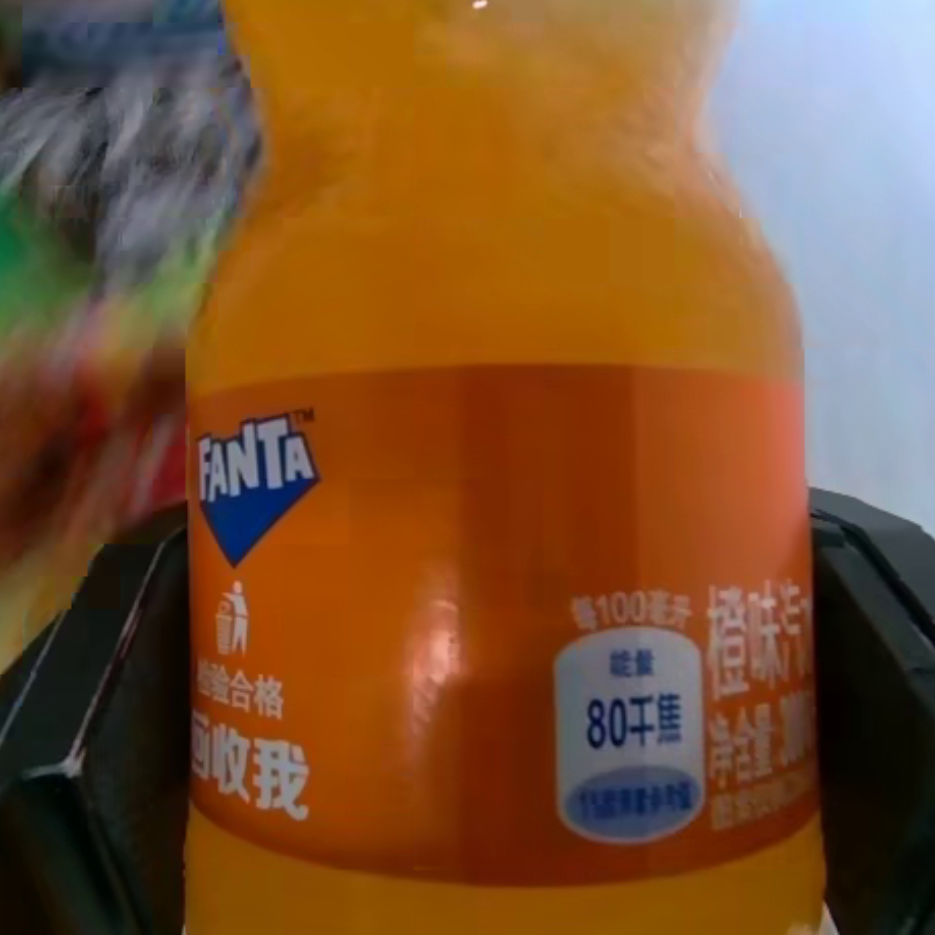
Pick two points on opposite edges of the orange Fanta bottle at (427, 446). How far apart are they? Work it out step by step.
Physical span ~ 5.4 cm
Edges: (190, 446), (803, 446)
Span in pixels = 803 - 190 = 613 px
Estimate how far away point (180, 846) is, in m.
0.069
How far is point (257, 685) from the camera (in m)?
0.063
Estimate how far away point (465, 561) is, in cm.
5.9
